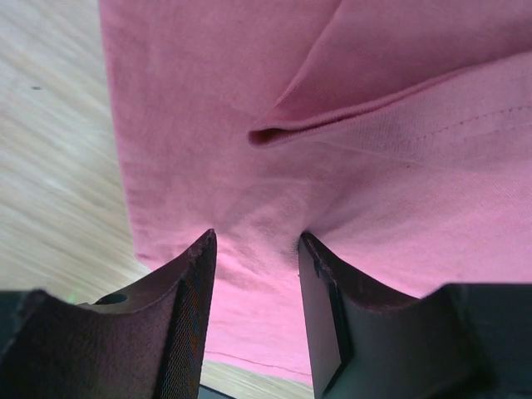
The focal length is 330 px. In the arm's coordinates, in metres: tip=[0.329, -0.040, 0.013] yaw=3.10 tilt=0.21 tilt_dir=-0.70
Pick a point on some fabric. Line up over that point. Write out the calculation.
Fabric: at (362, 124)
Spot straight below the gripper: (260, 234)
Gap right in the image ≈ 0.033 m
Gap up in the image ≈ 0.062 m
Image right, in the arm's axes = (cos(yaw), sin(yaw)) = (cos(3.10), sin(3.10)) = (-0.999, 0.042)
Image up, in the arm's axes = (-sin(yaw), cos(yaw)) = (-0.042, -0.999)
Move = gap right × image right + gap up × image up = 0.033 × (-0.999, 0.042) + 0.062 × (-0.042, -0.999) = (-0.036, -0.061) m
New position = tip + move = (0.329, -0.040) + (-0.036, -0.061) = (0.293, -0.101) m
Length of the move = √((-0.036)² + (-0.061)²) = 0.071 m
Lined up before the move (within 0.02 m)? 0.071 ≥ 0.02, so no
